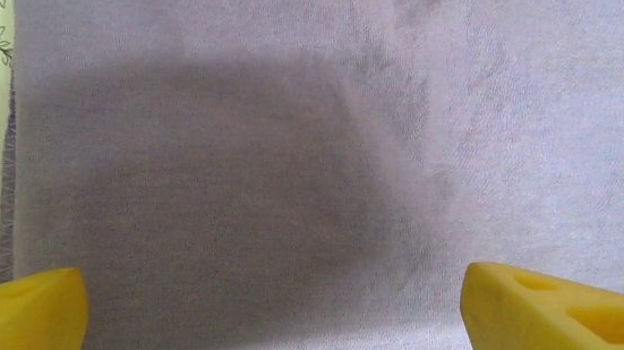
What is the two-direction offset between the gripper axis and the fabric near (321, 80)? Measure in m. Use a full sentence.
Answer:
In its own frame, the gripper should go toward the fabric near (321, 80) by 0.014 m to the right and 0.027 m up.
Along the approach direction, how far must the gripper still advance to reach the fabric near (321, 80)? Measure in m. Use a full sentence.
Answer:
The approach-axis offset between the TCP and the fabric near (321, 80) is 0.052 m.
